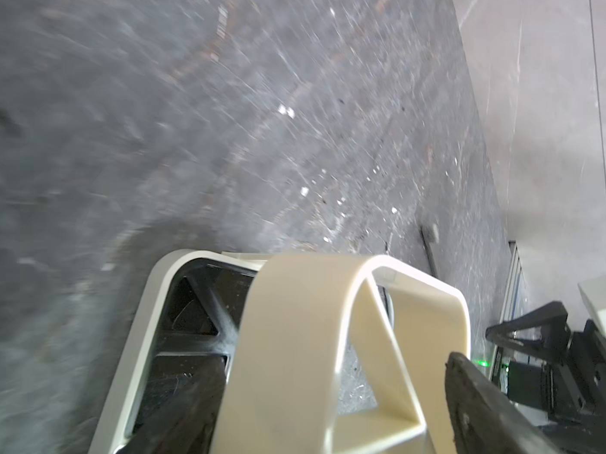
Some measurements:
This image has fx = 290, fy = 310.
The point at (484, 42): less than 1.2 meters from camera? True or false? true
Between the point at (246, 53) and the point at (213, 116), what's the distance? No need to be exact. approx. 0.05 meters
Range to the point at (81, 181)? No need to be exact. approx. 0.13 meters
Looking at this photo, what's the depth of the point at (529, 140)? No need to be exact. approx. 0.54 meters
What's the distance from my viewpoint to the point at (246, 53)? No need to be exact. approx. 0.18 meters
In terms of depth, which comes first from the camera: the point at (68, 73) or the point at (213, 116)? the point at (68, 73)
Estimate the true distance between the point at (73, 284) and the point at (81, 181). No need to be exact. approx. 0.04 meters
